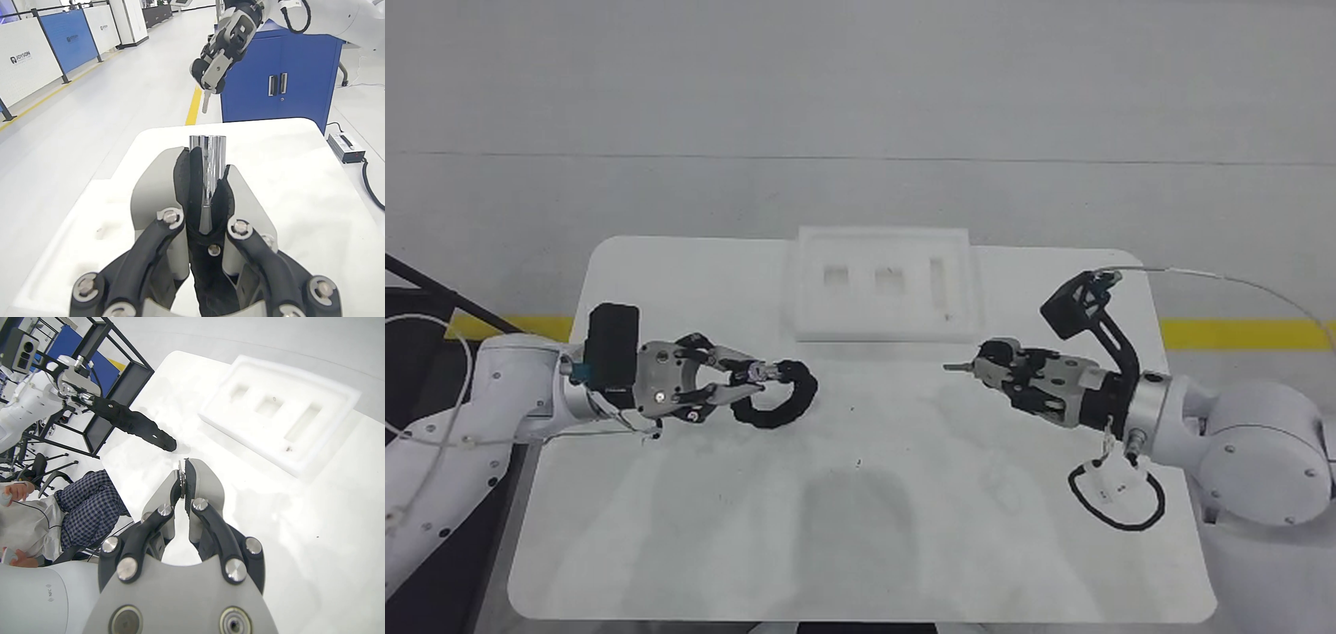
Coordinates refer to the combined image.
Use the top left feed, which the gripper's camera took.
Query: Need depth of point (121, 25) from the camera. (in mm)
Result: 5570 millimeters
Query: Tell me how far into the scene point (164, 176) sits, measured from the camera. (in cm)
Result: 10 centimeters
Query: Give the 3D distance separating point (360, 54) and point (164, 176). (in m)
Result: 4.38 meters
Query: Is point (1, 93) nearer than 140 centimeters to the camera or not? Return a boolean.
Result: false
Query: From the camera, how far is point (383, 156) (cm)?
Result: 143 centimeters
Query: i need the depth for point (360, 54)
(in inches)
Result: 129 inches
